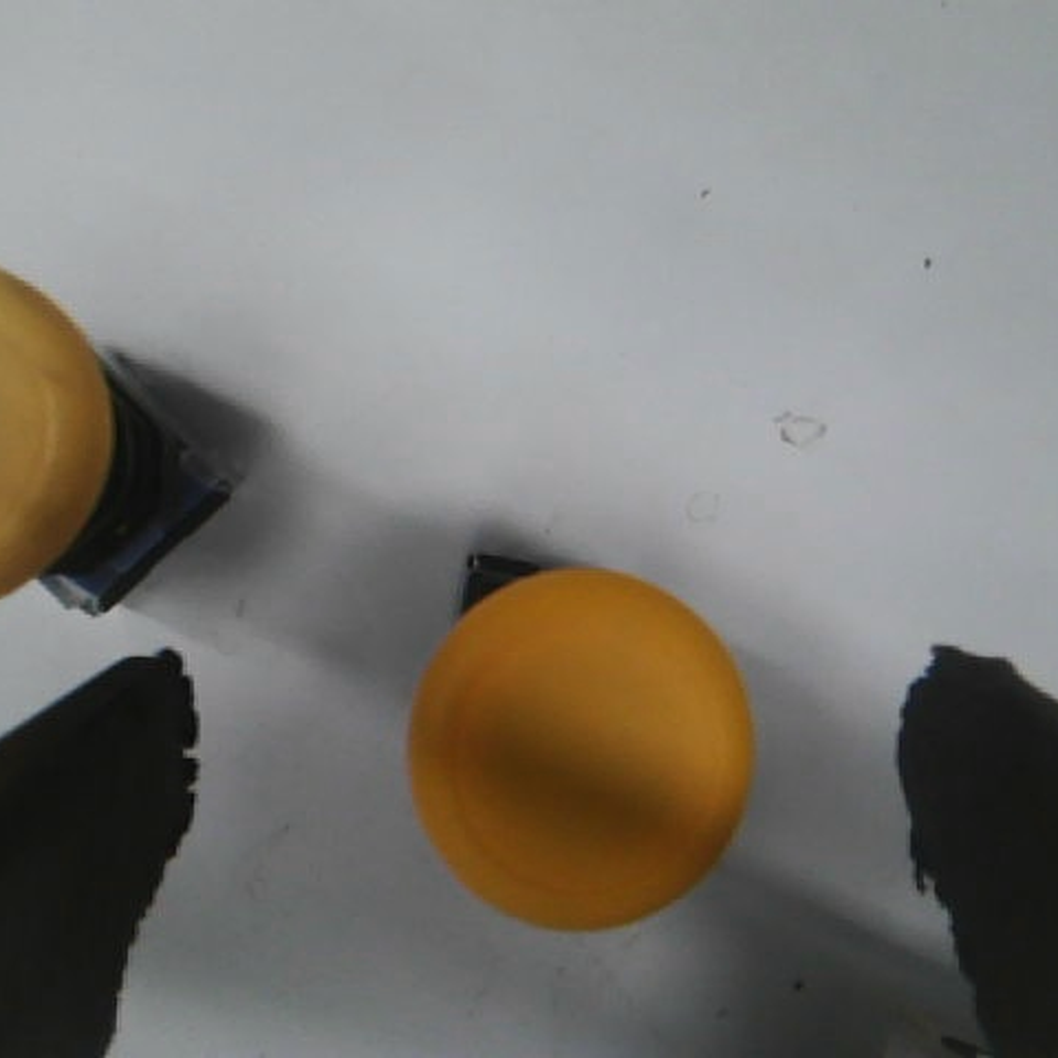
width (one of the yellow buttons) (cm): 3.8
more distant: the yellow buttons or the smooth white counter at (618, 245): smooth white counter
